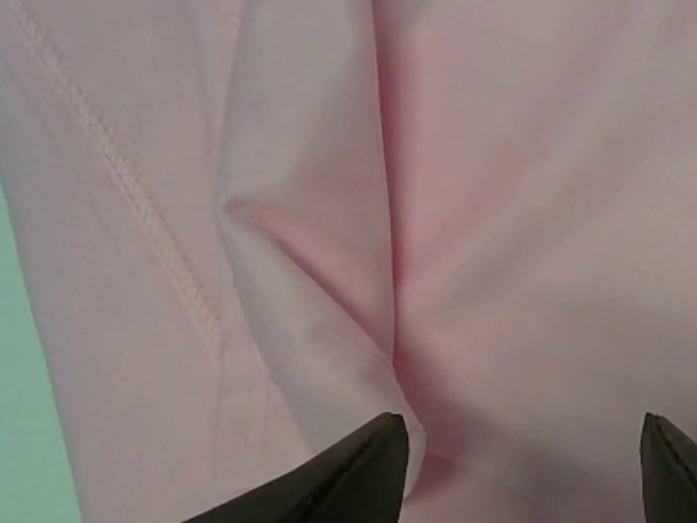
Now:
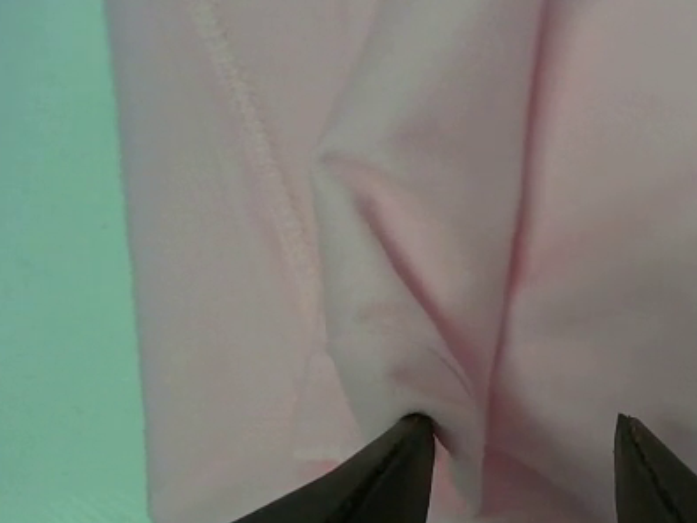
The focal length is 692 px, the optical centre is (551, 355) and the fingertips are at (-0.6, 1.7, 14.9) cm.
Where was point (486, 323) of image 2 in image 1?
[390, 320]
